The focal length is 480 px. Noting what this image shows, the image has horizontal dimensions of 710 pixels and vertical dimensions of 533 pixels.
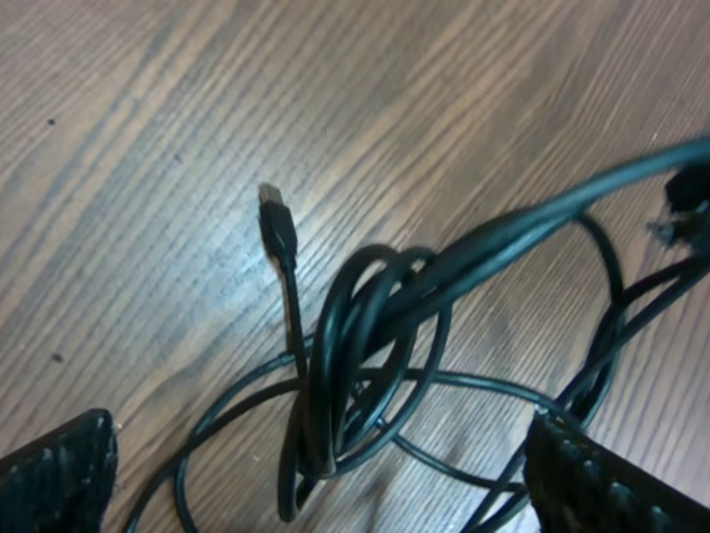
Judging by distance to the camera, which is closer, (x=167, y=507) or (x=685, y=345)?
(x=167, y=507)

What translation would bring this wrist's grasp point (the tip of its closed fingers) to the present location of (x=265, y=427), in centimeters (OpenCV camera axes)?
(-3.7, 4.4, 13.4)

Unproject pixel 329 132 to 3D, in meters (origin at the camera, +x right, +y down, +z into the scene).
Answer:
(-0.015, -0.073, 0.263)

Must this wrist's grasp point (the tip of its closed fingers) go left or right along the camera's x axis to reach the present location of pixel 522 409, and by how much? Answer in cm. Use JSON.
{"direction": "right", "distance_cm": 9.4}

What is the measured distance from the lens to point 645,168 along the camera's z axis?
0.099m

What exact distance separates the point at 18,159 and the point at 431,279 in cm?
23.0

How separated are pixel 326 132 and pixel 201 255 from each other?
94 mm

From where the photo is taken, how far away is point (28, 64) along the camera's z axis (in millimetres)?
237

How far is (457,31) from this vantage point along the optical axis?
0.956 ft

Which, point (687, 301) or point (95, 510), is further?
point (687, 301)

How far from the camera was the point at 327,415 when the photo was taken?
10.2 cm

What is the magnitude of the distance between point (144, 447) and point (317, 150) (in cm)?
17.1

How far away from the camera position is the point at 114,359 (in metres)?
0.221

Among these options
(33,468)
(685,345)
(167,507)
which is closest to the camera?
(33,468)

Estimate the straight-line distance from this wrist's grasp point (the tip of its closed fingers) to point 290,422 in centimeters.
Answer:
14.2

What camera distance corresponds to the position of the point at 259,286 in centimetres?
24.1

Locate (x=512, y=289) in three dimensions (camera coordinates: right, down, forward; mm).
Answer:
(86, 13, 269)

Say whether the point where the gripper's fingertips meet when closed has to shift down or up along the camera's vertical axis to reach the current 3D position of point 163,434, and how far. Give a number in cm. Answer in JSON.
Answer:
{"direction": "down", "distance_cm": 4.5}

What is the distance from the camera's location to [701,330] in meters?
0.288

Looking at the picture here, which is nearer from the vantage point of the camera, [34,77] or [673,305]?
[34,77]

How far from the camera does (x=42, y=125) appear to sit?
0.233 metres

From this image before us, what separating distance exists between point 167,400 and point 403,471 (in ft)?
0.393

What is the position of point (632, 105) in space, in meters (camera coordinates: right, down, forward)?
(0.172, -0.100, 0.307)

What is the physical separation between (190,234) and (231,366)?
69 millimetres

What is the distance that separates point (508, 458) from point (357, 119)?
0.647 ft

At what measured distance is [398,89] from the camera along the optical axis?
27.6cm

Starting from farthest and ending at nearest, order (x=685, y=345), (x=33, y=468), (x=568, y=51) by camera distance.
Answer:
1. (x=568, y=51)
2. (x=685, y=345)
3. (x=33, y=468)
